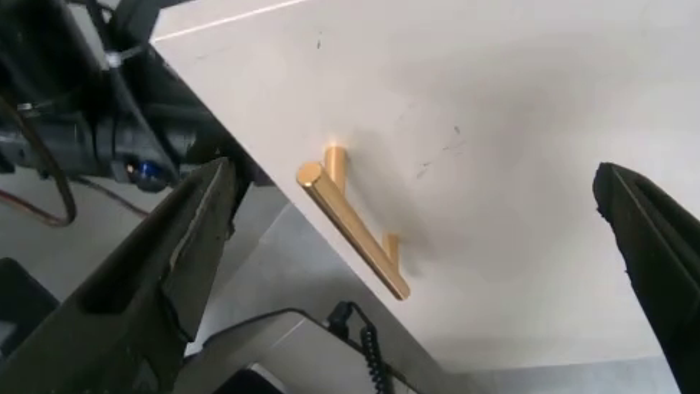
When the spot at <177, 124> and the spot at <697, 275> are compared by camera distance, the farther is the spot at <177, 124>.
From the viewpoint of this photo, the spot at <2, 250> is 69.3 cm away.
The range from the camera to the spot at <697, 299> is 8.1 cm.
